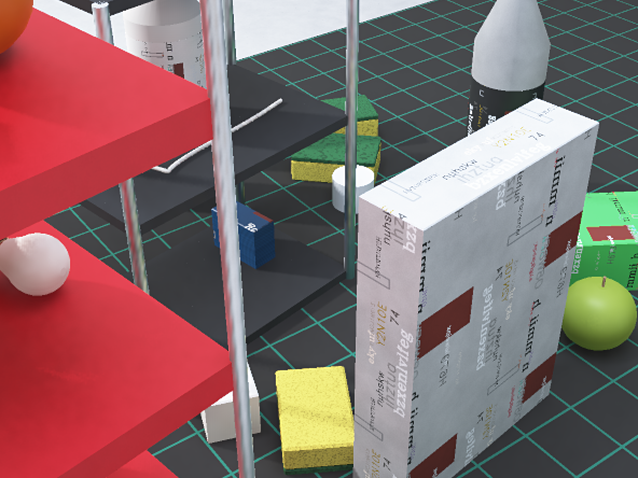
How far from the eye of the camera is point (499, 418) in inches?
29.97

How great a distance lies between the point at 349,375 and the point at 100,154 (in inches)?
21.32

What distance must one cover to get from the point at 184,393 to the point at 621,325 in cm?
52.0

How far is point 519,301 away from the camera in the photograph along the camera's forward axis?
0.696m

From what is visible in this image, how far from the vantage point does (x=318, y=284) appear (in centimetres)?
92.9

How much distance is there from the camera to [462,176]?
60.7cm

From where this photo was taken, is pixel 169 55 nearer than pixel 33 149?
No

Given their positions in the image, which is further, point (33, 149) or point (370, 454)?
point (370, 454)

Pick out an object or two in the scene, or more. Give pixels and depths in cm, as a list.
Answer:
- box [463, 295]: 62.9 cm
- sponge [315, 420]: 75.3 cm

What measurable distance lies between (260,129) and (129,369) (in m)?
0.426

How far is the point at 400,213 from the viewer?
0.572 meters

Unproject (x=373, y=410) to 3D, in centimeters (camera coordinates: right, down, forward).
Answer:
(3.9, 12.3, 68.0)

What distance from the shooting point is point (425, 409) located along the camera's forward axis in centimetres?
66.0

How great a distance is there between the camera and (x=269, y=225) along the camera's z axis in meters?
0.937

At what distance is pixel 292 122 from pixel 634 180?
0.469 metres

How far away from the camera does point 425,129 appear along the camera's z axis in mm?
1201

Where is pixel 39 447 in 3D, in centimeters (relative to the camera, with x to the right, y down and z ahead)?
(-11.7, 8.7, 39.3)
